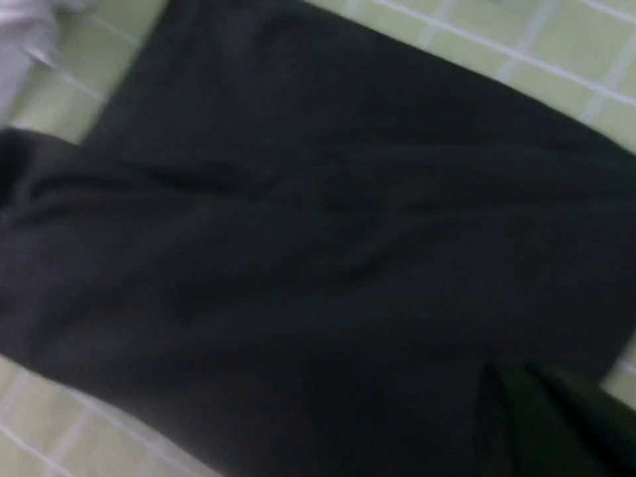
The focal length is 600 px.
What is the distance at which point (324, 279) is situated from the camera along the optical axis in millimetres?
275

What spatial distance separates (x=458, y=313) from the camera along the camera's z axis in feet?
0.876

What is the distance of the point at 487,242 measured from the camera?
271 millimetres

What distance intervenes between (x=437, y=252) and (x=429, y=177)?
0.127 feet

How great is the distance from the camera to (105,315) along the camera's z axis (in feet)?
0.936

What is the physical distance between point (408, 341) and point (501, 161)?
0.097 meters

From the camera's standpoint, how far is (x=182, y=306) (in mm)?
283

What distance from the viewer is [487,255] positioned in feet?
0.888

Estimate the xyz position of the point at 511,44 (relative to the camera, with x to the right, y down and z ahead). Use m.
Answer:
(0.097, -0.098, 0.308)

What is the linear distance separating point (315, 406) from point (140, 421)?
0.109 m

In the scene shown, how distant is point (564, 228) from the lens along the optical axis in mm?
269

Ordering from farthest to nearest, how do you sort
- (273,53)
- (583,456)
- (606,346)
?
(273,53), (606,346), (583,456)

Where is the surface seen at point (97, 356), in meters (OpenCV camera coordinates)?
(-0.107, 0.057, 0.285)

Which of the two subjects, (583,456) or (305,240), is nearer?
(583,456)

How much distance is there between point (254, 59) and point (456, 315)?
0.559 ft

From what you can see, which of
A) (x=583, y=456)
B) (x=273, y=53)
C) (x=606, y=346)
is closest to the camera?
(x=583, y=456)

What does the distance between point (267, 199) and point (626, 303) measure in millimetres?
171

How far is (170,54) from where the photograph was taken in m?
0.344

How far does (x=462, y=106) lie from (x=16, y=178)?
229 millimetres

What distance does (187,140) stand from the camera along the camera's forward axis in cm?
32.9

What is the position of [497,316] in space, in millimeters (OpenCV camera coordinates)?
(78, 35, 267)

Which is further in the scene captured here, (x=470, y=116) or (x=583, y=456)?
(x=470, y=116)

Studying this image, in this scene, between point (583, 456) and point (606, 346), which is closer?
point (583, 456)
